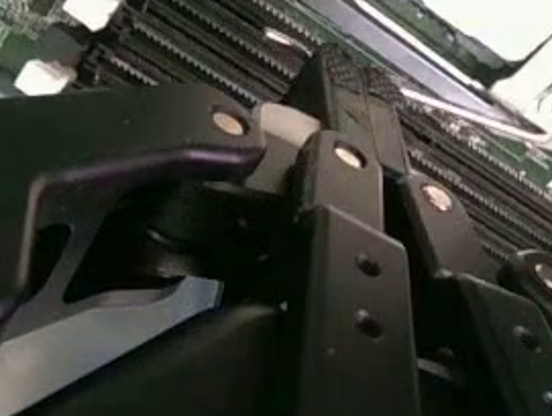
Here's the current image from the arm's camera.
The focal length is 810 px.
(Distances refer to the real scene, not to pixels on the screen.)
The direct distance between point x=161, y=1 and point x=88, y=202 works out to 8.1cm.
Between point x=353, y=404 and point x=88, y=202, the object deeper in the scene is point x=88, y=202.
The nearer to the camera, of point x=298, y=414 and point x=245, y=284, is point x=298, y=414.
